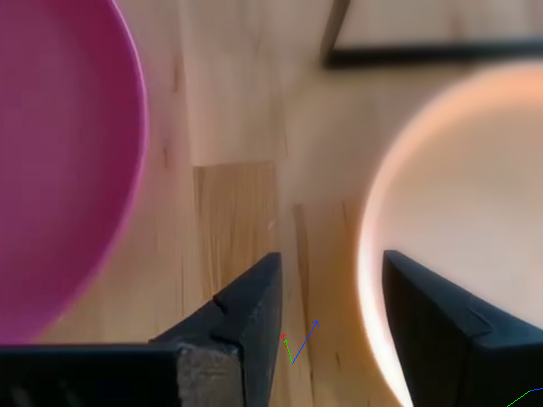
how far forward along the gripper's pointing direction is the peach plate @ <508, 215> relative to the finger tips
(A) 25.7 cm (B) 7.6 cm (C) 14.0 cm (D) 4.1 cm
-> (B)
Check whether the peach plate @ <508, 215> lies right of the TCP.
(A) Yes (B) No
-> (A)
